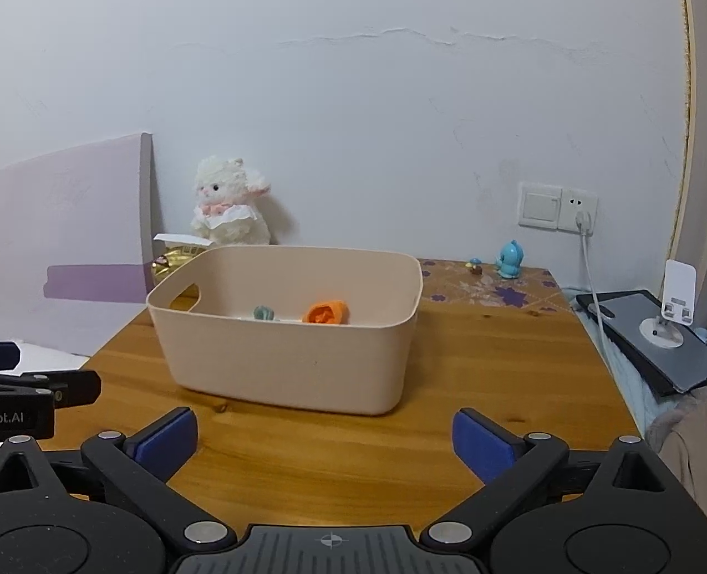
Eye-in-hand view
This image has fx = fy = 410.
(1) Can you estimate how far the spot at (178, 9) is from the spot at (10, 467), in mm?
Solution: 917 millimeters
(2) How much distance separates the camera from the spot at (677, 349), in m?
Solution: 0.572 meters
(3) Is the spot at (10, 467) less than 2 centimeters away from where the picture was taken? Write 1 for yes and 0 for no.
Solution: 0
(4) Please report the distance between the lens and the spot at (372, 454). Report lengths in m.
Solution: 0.368 meters
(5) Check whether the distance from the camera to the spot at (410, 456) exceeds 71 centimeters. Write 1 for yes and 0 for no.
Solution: 0
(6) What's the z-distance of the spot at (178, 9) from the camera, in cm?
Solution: 66.7 centimeters
